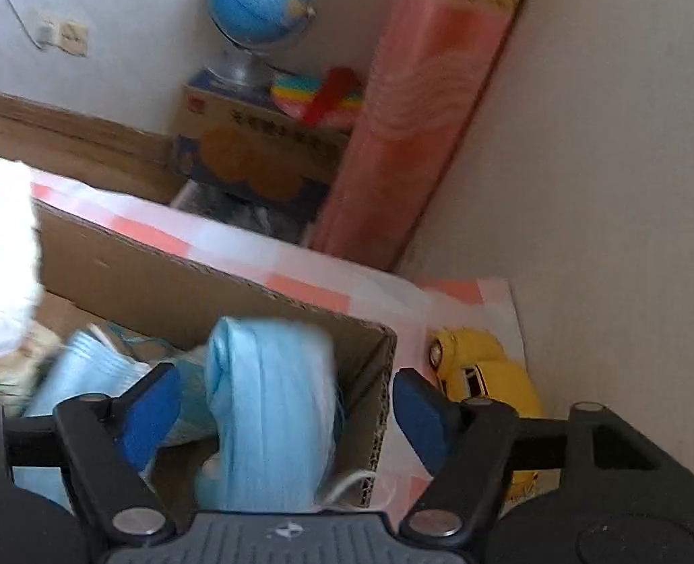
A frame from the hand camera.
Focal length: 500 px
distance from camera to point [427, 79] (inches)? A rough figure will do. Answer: ~24 inches
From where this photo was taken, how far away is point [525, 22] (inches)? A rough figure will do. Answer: ~21 inches
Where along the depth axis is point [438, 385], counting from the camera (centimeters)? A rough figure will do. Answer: ~31 centimeters
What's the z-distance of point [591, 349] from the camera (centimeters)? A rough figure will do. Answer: ~27 centimeters
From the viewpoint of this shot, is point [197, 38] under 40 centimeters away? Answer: No
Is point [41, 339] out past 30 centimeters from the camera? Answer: No
